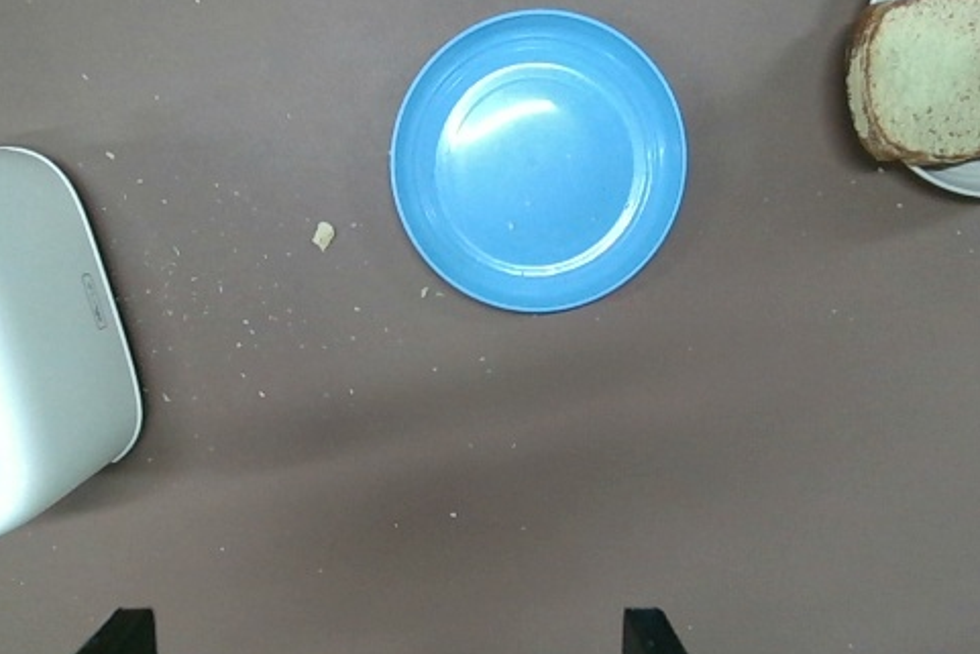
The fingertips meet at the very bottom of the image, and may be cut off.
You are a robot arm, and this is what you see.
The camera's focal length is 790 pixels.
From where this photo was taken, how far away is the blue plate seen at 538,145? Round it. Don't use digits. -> Fifty-four centimetres.
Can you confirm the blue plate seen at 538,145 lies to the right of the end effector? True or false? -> True.
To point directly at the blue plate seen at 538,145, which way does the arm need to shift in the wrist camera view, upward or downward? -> Up.
